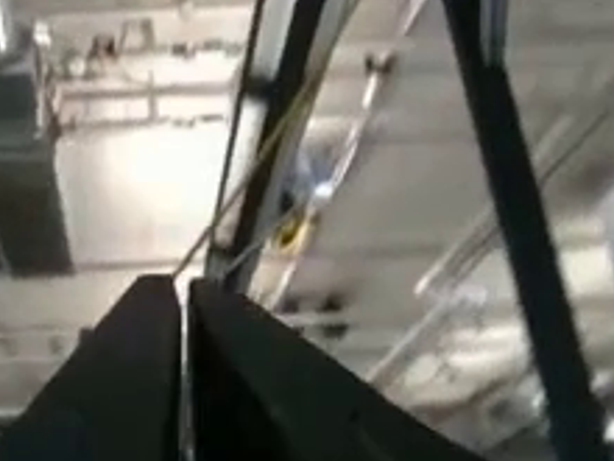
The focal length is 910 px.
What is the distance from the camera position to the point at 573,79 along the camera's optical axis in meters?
2.270

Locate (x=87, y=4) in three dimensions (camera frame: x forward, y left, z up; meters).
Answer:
(1.663, 0.416, 0.431)

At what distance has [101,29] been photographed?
173.7 centimetres

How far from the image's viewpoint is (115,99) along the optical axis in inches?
77.34

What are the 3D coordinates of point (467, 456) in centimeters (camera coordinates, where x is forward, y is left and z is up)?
(7.0, -1.1, -1.6)

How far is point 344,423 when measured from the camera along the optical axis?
0.237 ft

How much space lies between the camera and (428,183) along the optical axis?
267.5cm

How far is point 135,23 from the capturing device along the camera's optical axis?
173.2 centimetres

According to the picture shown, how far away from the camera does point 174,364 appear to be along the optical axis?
0.271 ft

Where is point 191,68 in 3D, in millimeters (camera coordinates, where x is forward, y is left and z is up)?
(1898, 247, 343)

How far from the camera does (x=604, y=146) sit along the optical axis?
2586mm

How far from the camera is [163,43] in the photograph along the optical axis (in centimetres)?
180.0
